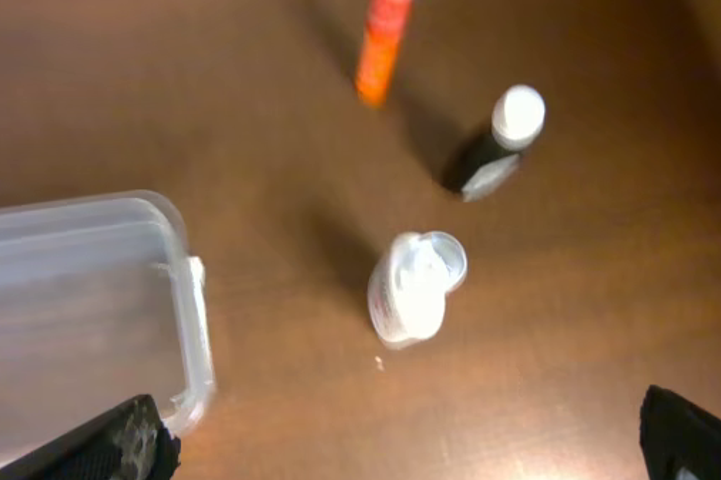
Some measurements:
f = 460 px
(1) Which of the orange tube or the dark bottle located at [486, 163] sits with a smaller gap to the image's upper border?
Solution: the orange tube
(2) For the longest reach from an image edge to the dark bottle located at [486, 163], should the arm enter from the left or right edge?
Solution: left
